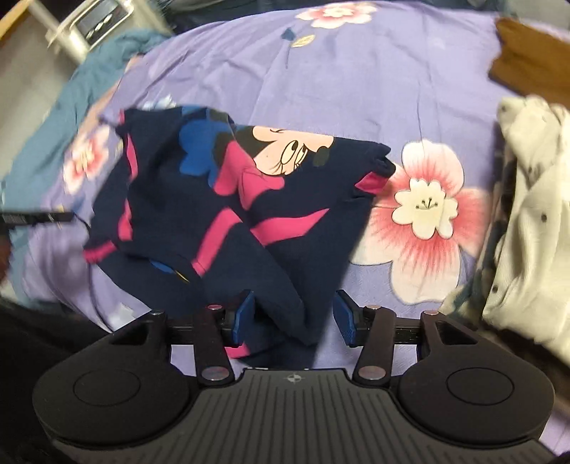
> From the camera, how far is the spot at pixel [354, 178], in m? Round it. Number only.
0.22
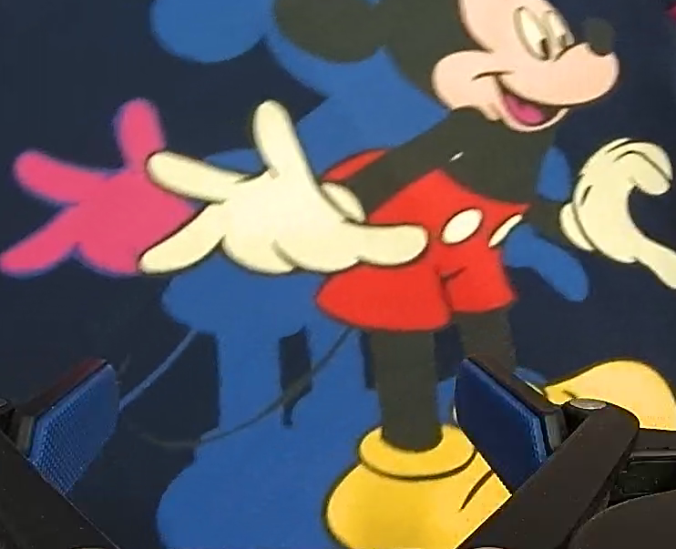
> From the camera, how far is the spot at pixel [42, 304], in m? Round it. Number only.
0.24
